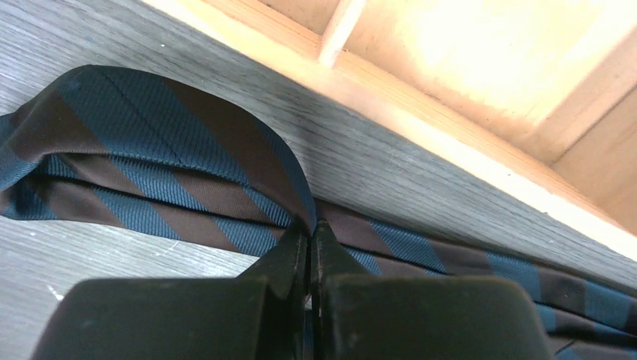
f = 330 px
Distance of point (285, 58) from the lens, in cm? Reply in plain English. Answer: Point (285, 58) sits about 7.2 cm away.
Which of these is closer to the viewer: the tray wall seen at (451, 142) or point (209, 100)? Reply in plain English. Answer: That's the tray wall seen at (451, 142).
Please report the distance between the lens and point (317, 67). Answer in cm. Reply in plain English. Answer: Around 7.3 cm.
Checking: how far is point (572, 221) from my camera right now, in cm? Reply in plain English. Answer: Approximately 9.3 cm.
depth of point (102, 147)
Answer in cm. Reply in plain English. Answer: 10.6 cm, roughly.
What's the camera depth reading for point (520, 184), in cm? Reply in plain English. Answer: Estimated at 8.7 cm.
